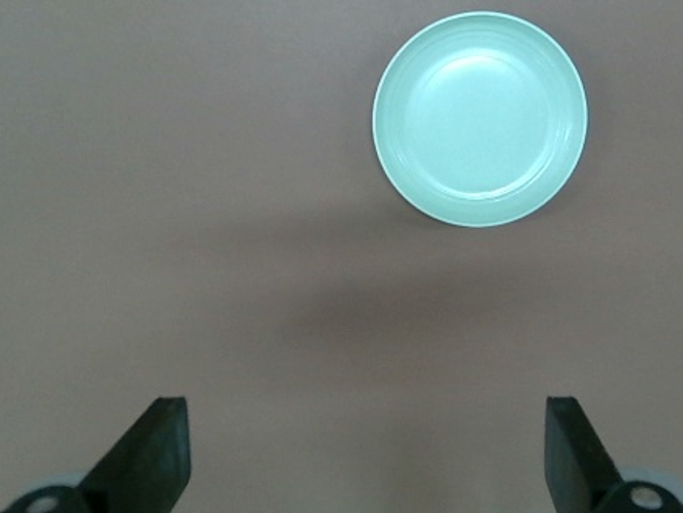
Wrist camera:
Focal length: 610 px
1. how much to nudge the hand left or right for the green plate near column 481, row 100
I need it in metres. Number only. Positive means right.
0.079
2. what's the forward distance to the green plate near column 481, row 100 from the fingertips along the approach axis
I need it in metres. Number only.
0.417
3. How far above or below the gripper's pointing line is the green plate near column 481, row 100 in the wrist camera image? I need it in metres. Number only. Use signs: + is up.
0.102
